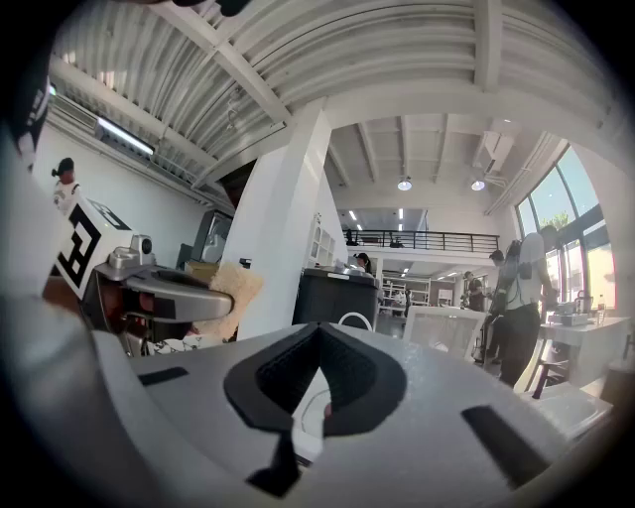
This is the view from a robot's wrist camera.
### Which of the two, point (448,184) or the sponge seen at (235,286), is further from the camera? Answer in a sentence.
The farther one is point (448,184).

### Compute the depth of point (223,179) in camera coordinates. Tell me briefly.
2.36 m.

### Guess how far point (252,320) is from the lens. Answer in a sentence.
I'd say 0.73 m.

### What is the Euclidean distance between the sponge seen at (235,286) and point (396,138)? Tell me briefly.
Best guess: 6.32 m.

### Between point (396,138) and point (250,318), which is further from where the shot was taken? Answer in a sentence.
Point (396,138) is deeper.

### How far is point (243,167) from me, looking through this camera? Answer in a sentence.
The camera is 2.04 m from point (243,167).

